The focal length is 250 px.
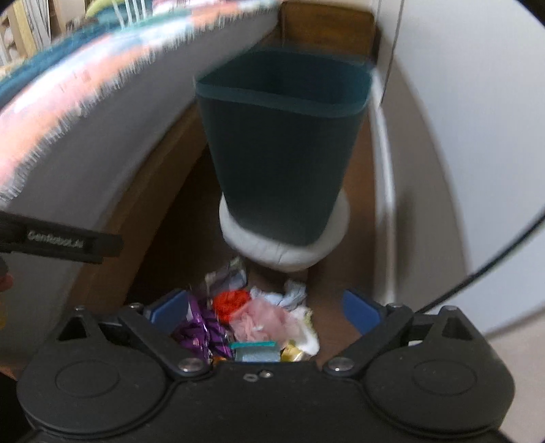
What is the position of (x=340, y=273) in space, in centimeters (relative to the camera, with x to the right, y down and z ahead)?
(17.5, 9.6, 60.8)

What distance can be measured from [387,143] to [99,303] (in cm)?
88.9

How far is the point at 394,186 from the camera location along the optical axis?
63.2 cm

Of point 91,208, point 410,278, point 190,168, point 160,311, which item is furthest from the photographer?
point 190,168

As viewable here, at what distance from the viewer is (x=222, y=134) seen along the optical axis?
0.287 metres

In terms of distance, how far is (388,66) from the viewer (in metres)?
0.816

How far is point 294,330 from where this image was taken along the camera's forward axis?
0.484 metres

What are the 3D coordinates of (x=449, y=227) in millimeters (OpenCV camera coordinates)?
(280, -12, 326)

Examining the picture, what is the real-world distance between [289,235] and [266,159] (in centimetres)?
16.5

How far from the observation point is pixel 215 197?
71.2cm

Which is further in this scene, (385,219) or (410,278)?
(385,219)

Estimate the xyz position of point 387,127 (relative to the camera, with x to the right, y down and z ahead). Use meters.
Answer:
(0.417, -0.381, 0.777)

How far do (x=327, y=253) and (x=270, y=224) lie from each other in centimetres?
12.6

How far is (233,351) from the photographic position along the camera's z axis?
0.426 m

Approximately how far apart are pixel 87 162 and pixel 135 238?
0.543ft

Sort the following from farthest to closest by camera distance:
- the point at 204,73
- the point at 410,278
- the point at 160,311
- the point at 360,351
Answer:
1. the point at 410,278
2. the point at 204,73
3. the point at 160,311
4. the point at 360,351

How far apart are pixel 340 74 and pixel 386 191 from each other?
0.414 meters

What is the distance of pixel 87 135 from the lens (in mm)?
264

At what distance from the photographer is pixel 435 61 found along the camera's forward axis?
14.92 inches

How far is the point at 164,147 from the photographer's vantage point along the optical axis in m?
0.456

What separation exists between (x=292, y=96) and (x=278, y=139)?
8.54 inches

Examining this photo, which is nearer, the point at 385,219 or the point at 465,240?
the point at 465,240

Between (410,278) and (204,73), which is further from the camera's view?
(410,278)
